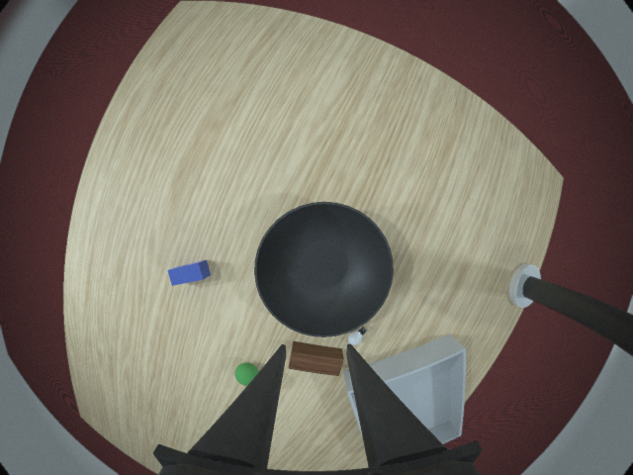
range to the point at (412, 139) = 0.345 m
range to the block near (316, 358) = 0.338 m
range to the point at (321, 13) = 0.990 m
